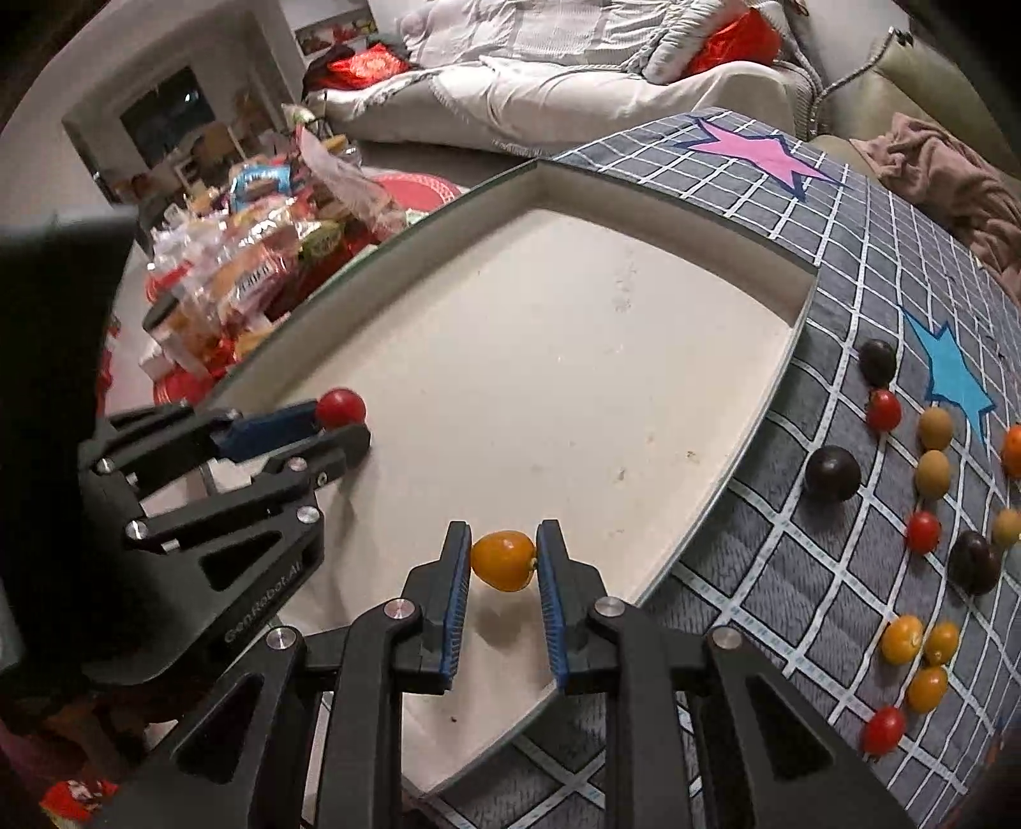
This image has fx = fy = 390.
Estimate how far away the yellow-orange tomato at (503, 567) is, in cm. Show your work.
Physical span ≈ 1.9 cm
Endpoints: (503, 530), (503, 592)
Apparent span = 592 − 530 = 62 px
Depth = focal length × physical span ÷ apparent span = 390 × 1.9 ÷ 62 = 12.0 cm
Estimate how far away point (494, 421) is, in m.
0.172
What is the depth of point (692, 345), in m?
0.174
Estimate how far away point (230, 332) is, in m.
0.463
